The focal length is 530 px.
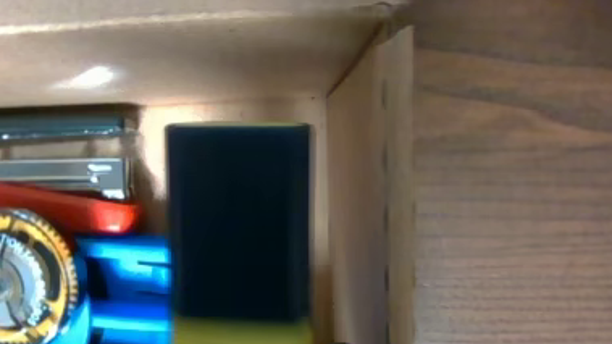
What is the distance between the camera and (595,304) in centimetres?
19.5

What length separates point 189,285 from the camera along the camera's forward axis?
0.08 meters

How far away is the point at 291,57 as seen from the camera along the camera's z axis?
0.398 feet

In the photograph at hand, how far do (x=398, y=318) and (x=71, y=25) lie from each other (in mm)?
79

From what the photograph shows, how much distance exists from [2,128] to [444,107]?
152 mm

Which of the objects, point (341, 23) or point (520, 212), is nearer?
point (341, 23)

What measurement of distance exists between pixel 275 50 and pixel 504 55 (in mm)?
109

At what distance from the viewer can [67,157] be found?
0.546ft

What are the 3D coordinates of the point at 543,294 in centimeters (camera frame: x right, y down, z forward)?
(8.3, 4.4, 19.5)

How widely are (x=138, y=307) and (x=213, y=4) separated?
11.0 centimetres

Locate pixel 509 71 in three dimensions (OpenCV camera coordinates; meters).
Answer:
(0.069, -0.034, 0.192)

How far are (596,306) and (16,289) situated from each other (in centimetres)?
19.4

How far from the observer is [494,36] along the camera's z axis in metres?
0.19

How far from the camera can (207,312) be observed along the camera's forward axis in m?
0.08

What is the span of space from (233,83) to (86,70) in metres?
0.04

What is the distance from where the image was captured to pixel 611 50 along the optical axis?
193mm

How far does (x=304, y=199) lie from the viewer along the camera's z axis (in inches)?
3.15

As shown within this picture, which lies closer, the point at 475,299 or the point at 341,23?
the point at 341,23

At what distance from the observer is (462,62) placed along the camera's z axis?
0.627 ft

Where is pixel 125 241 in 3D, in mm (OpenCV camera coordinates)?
(-58, 22, 161)

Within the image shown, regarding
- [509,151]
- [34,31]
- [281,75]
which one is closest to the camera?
[34,31]

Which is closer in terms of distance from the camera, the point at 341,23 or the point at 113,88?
the point at 341,23

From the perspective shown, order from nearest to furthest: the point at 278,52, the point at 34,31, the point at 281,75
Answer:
the point at 34,31 < the point at 278,52 < the point at 281,75
